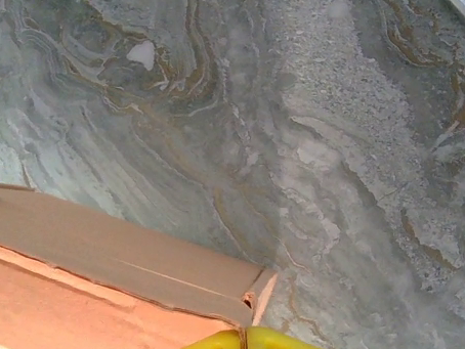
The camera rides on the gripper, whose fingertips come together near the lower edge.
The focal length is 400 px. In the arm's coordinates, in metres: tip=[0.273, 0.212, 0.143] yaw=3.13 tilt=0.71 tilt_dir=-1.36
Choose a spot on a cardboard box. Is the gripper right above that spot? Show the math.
Cardboard box: pixel (88, 294)
Going straight down, the gripper lands at: (290, 317)
Error right in the image ≈ -0.038 m
Error up in the image ≈ 0.013 m
Image right, in the arm's axes = (cos(yaw), sin(yaw)) = (cos(3.13), sin(3.13)) = (-1.000, 0.012)
Image up, in the arm's axes = (-sin(yaw), cos(yaw)) = (-0.012, -1.000)
Move = error right × image right + error up × image up = -0.038 × (-1.000, 0.012) + 0.013 × (-0.012, -1.000) = (0.038, -0.013) m
Target = tip + move = (0.273, 0.212) + (0.038, -0.013) = (0.311, 0.199) m
Length of the move = √(0.038² + (-0.013)²) = 0.040 m
Lined up (within 0.02 m)? 0.040 ≥ 0.02, so no
